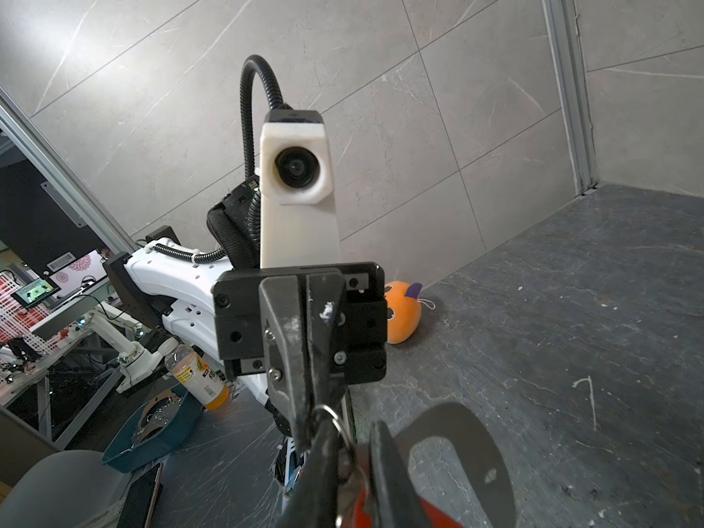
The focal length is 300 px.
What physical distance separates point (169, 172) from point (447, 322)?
0.647 meters

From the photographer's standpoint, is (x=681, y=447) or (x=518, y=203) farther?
(x=518, y=203)

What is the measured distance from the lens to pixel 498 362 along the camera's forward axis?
0.461 m

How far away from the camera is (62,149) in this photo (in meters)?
0.594

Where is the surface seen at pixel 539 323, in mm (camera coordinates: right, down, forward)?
(305, 91, 480)

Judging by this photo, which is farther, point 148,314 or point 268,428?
point 268,428

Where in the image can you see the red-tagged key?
(364, 502)

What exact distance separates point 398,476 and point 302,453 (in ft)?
0.152

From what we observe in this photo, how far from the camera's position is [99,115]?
582 millimetres

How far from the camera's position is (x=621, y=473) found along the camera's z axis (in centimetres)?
29.8

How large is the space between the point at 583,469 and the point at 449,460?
14.4 centimetres

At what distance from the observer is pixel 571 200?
0.776 meters

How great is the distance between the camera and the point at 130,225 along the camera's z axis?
65.7 cm

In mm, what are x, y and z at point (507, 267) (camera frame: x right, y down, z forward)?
(329, 8, 623)

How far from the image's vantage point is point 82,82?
1.843 ft

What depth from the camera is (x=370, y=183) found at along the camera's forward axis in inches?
27.43

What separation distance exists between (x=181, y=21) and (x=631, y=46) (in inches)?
32.52

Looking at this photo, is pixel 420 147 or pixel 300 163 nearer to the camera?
pixel 300 163
